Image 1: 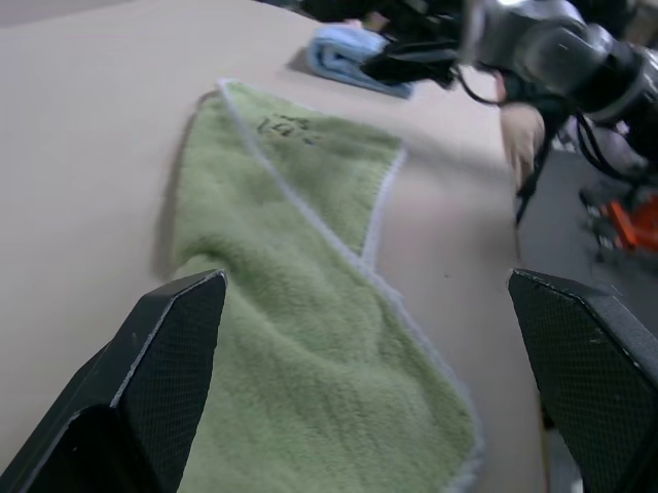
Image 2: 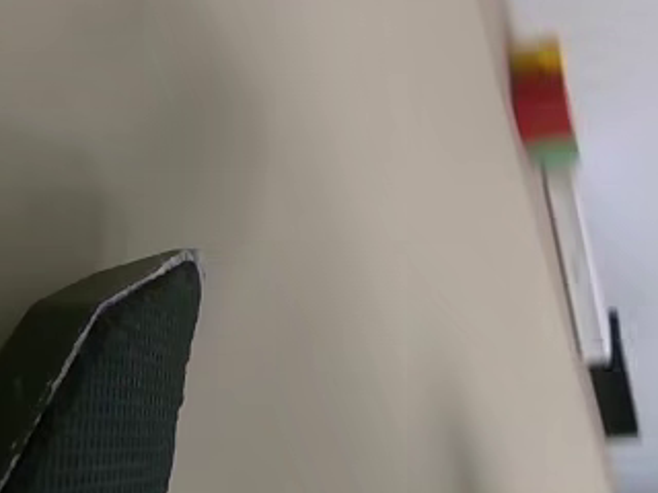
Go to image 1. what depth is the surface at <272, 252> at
About 254 mm

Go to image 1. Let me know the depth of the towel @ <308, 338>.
About 215 mm

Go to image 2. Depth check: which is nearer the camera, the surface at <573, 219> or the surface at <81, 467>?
The surface at <81, 467>

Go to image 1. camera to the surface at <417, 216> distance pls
About 329 mm

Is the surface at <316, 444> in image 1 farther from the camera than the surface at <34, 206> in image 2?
Yes

